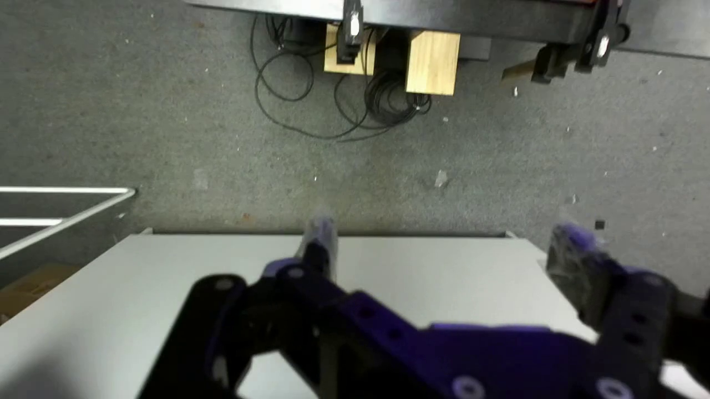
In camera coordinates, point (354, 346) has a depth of 3.5 inches.
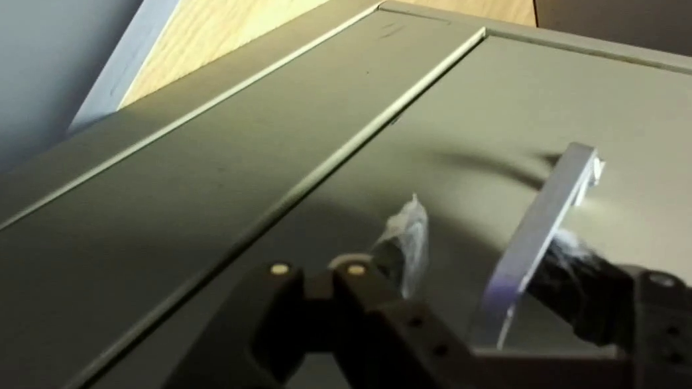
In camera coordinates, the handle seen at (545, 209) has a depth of 5.7 inches.
